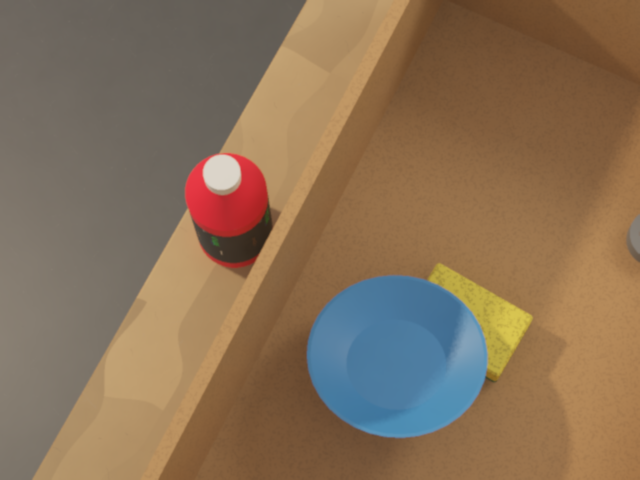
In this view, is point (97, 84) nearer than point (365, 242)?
No

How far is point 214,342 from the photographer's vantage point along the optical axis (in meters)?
1.232

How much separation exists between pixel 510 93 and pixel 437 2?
0.357ft

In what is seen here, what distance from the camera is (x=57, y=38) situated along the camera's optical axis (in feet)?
7.695

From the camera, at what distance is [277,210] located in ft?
4.728

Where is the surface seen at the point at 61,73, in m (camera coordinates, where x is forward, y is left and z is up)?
(2.329, 0.382, 0.246)

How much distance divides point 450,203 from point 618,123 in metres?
0.175

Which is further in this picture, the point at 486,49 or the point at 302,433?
the point at 486,49

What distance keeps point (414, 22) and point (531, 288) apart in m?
0.259

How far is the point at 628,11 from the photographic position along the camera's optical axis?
1350 mm

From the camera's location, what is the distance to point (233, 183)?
1.277 m

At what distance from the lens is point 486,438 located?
1374mm

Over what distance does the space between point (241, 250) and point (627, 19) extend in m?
0.390

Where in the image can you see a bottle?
[229,209]

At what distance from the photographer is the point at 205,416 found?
50.27 inches

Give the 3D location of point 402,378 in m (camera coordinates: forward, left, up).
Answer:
(1.342, -0.070, -0.118)

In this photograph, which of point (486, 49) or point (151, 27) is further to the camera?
point (151, 27)

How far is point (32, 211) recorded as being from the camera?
2267 millimetres
